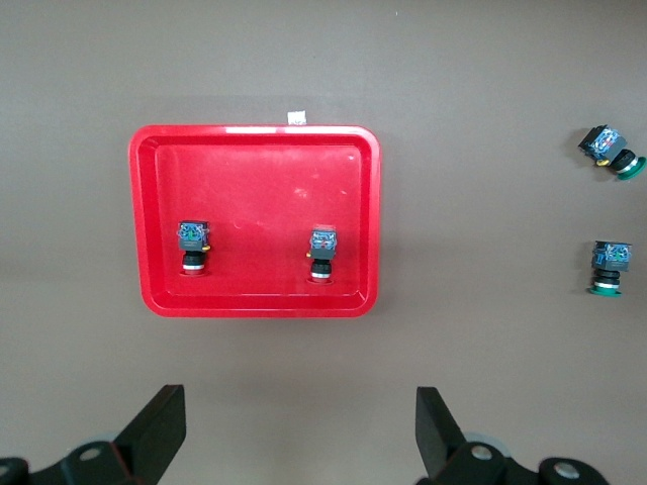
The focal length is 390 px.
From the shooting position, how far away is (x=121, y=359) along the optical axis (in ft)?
1.95

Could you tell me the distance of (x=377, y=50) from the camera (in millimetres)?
512

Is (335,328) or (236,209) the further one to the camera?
(335,328)

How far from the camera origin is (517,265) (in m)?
0.57

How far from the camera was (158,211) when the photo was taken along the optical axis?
0.55 meters

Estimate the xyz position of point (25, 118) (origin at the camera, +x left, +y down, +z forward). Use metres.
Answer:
(0.406, -0.173, 0.524)

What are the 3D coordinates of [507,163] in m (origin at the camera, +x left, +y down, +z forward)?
(-0.254, -0.117, 0.545)

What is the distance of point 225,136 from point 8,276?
0.38m

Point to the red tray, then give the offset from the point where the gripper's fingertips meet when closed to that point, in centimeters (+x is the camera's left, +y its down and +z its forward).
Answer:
(259,131), offset (7.7, -21.2, 34.4)

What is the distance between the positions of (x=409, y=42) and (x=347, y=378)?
487 mm

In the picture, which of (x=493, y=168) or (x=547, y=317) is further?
(x=547, y=317)

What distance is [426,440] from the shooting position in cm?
13.3

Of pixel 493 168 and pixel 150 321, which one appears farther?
pixel 150 321

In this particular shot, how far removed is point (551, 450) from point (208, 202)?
2.188 ft

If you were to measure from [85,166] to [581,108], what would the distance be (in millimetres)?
687

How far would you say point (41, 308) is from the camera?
0.58 meters

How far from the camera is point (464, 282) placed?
57.8 cm

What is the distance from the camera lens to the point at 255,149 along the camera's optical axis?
53.5 centimetres
